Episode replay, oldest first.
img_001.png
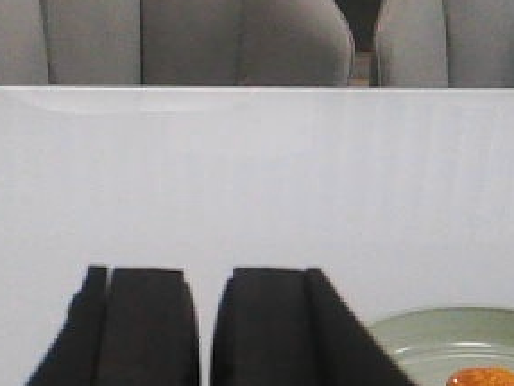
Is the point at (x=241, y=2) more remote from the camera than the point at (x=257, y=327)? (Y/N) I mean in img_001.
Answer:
Y
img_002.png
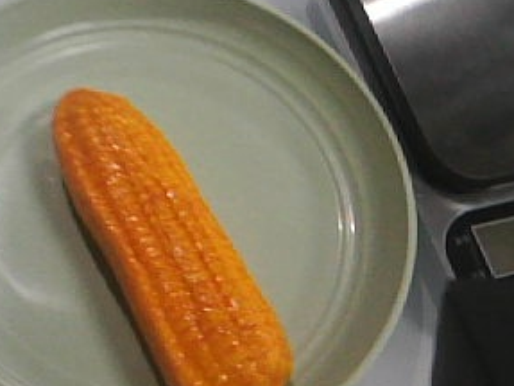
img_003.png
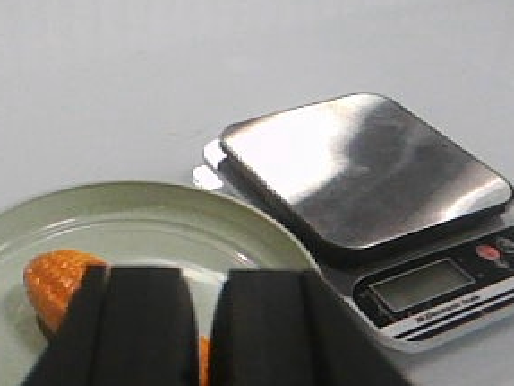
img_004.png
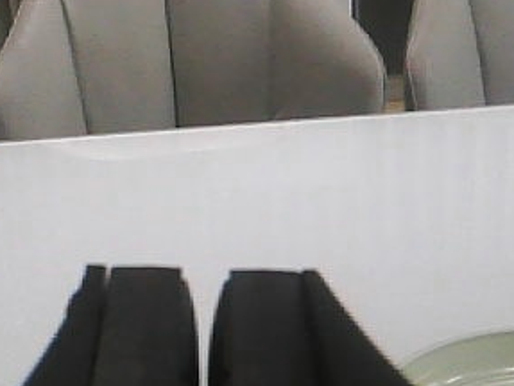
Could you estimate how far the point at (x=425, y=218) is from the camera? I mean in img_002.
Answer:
34.4 centimeters
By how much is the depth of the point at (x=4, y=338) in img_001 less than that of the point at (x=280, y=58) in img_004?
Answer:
66.0 centimeters
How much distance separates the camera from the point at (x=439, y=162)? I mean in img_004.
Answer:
76.9 centimeters
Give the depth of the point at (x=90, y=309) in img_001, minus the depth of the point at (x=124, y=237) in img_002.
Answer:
-19.1 centimeters
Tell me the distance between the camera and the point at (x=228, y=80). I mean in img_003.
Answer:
69.6 centimeters
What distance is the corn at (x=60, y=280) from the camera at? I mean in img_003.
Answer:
42.1 centimeters
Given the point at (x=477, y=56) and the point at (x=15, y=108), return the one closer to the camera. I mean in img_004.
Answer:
the point at (x=15, y=108)
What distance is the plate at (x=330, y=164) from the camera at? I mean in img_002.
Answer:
36.2 centimeters
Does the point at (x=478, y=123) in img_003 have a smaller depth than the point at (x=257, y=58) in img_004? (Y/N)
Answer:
Y
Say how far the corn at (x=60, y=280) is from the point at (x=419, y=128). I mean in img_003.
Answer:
26.8 centimeters
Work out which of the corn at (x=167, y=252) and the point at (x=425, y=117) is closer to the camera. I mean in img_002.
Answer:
the corn at (x=167, y=252)
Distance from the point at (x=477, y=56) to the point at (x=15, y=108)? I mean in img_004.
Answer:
60.2 centimeters
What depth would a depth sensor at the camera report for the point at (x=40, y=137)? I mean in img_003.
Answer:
60.6 centimeters
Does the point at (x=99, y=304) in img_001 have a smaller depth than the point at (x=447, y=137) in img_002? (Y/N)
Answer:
Y
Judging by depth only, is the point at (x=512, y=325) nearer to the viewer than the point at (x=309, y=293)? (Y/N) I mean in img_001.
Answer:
N
